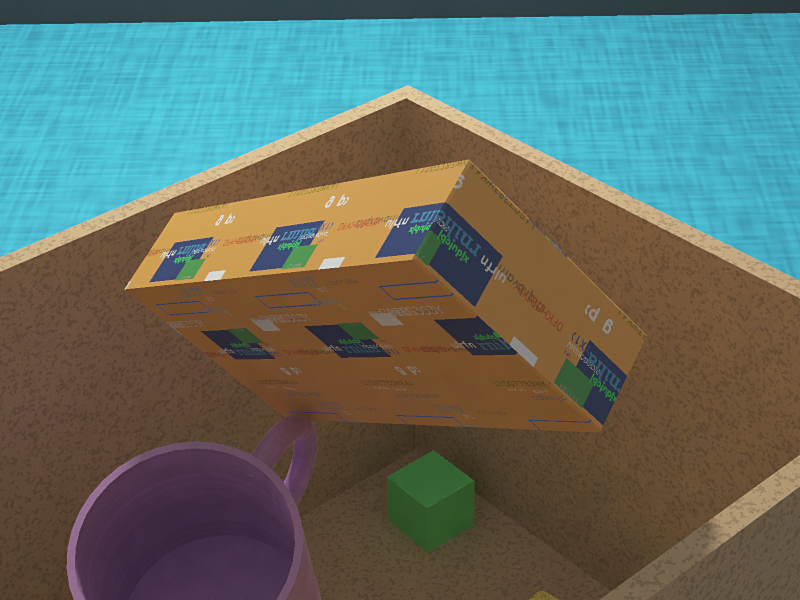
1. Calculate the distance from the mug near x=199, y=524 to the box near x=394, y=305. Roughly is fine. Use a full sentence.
A straight line from the mug near x=199, y=524 to the box near x=394, y=305 would be 0.20 meters long.
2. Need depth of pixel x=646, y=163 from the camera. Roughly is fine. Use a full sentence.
From the look of it, pixel x=646, y=163 is 1.10 meters from the camera.
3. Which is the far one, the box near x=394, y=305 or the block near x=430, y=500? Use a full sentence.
In terms of distance to the camera, between the box near x=394, y=305 and the block near x=430, y=500 the larger belongs to the block.
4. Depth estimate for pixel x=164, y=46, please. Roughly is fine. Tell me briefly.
The depth of pixel x=164, y=46 is 1.28 meters.
